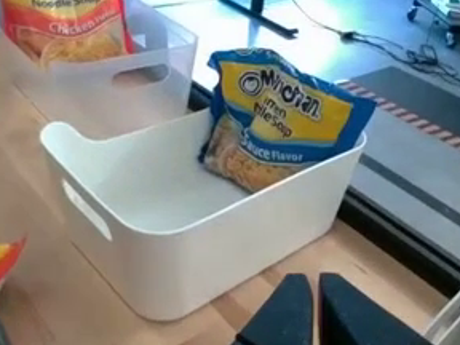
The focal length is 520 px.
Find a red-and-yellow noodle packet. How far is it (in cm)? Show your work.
Pixel: (63, 10)
Edge pixels: (4, 18), (121, 4)
Size in the image = √((121 - 4)² + (18 - 4)²) = 118 px
Actual size ≈ 11.7 cm
Distance from the camera = focal length × actual size / size in the image = 520 × 11.7 / 118 = 51.6 cm
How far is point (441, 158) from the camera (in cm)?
220.0
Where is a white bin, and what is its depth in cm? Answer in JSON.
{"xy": [176, 235], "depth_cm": 26.9}
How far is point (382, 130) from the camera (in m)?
2.347
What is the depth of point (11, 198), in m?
0.395
